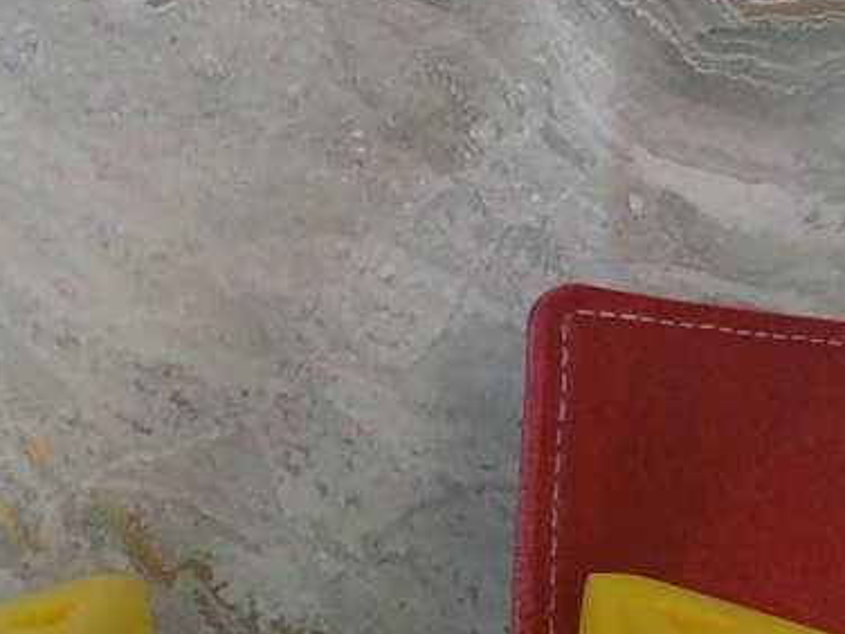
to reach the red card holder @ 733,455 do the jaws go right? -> Yes.
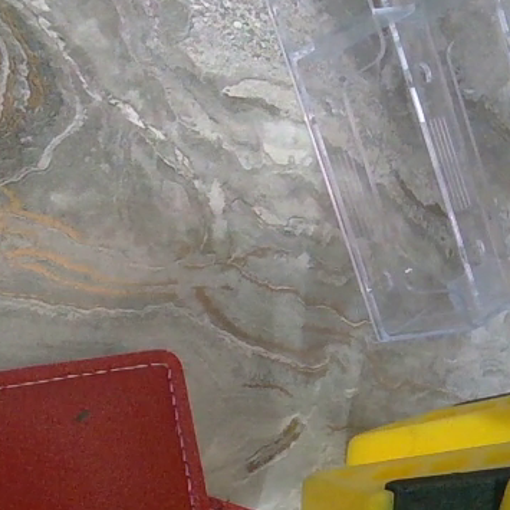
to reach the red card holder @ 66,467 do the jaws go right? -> No.
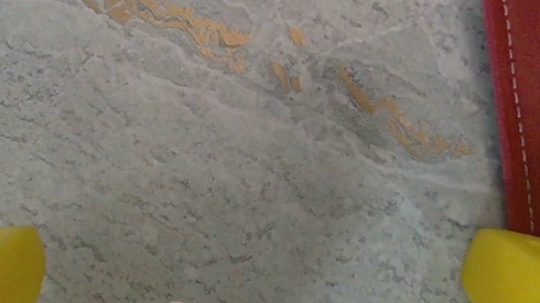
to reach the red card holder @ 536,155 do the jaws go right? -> Yes.
